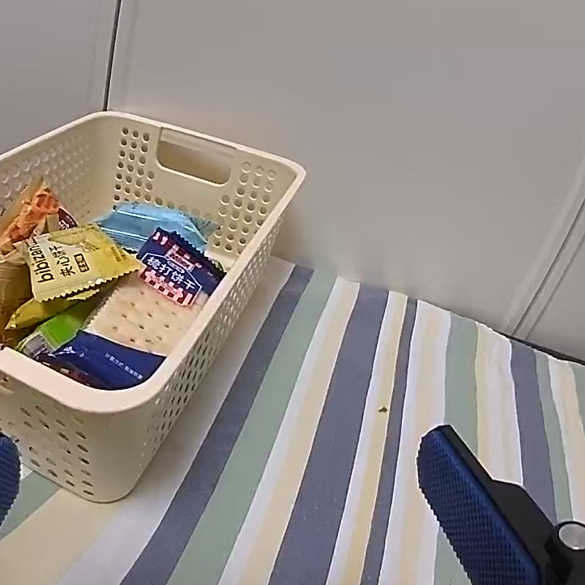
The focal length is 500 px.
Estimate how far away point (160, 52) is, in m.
0.38
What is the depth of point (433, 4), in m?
0.31
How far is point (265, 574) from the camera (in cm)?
22.2
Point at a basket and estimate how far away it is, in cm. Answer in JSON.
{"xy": [91, 405], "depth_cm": 16.6}
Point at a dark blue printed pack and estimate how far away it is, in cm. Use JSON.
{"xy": [177, 271], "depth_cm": 27.0}
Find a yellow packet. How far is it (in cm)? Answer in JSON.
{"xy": [75, 263], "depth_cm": 24.1}
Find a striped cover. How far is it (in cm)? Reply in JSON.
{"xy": [302, 567], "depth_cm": 22.9}
